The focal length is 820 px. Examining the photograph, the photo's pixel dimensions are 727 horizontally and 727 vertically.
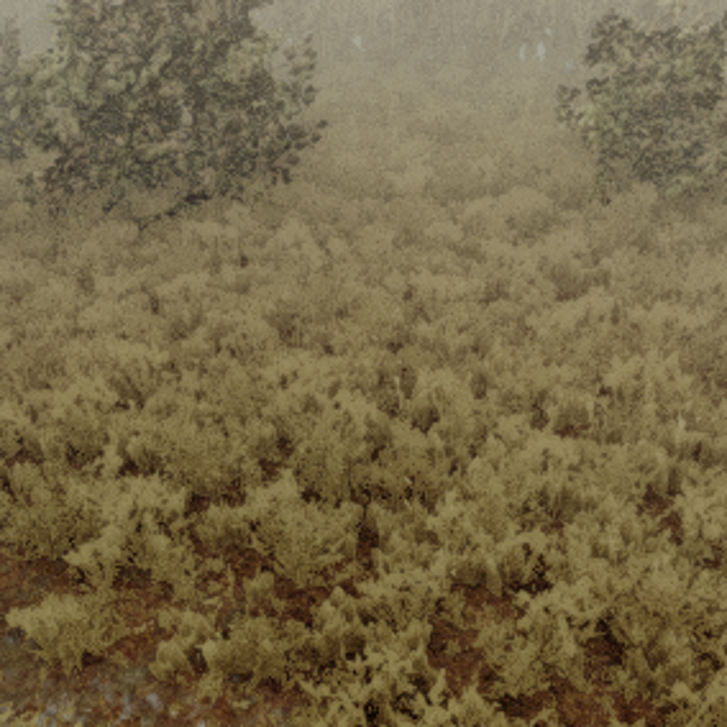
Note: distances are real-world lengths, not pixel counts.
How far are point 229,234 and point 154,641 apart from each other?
6.03 meters

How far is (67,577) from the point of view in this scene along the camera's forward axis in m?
5.84

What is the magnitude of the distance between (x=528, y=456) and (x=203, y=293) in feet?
14.5

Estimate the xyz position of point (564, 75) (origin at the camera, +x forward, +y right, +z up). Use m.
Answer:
(16.80, 3.58, 5.37)

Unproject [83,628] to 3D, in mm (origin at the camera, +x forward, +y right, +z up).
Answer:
(5043, -1836, -1743)

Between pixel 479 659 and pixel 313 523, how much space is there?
138 cm

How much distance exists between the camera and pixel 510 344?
29.1ft

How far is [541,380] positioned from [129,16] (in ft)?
23.9

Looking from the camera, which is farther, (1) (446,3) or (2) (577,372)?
(1) (446,3)

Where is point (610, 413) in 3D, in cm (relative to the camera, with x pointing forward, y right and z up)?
(732, 196, -44)

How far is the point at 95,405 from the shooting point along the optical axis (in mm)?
7472

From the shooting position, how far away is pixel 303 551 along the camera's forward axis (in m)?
5.66

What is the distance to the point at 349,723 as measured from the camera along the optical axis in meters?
4.63

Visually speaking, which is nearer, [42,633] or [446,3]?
[42,633]

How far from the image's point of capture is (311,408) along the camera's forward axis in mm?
7183

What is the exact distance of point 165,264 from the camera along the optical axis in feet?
32.1

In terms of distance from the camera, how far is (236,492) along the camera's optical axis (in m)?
6.74

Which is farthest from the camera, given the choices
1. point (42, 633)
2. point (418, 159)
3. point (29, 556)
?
point (418, 159)

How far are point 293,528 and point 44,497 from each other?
6.14 feet

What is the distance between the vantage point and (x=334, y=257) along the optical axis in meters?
10.2

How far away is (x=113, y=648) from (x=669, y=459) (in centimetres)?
442

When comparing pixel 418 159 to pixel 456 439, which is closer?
pixel 456 439

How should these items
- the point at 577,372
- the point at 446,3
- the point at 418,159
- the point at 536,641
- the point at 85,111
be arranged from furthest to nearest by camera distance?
the point at 446,3 → the point at 418,159 → the point at 85,111 → the point at 577,372 → the point at 536,641
